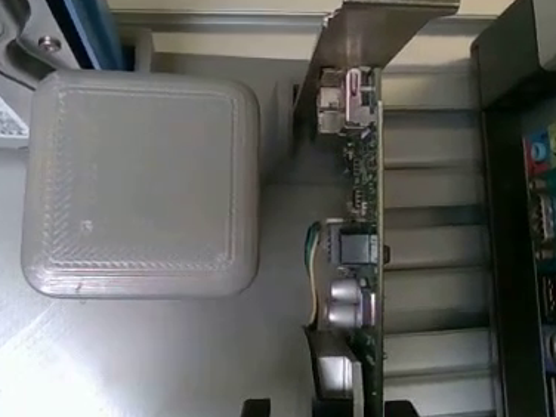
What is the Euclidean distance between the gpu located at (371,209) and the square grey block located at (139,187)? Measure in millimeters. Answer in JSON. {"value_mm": 73}
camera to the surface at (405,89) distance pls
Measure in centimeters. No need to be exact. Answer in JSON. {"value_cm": 23}
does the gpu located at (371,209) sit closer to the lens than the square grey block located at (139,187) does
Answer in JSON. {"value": false}
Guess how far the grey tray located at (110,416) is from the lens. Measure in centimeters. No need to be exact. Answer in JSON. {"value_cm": 20}
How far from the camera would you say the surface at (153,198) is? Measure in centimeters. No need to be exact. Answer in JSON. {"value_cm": 7}
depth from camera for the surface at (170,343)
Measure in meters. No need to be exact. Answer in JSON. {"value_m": 0.20}
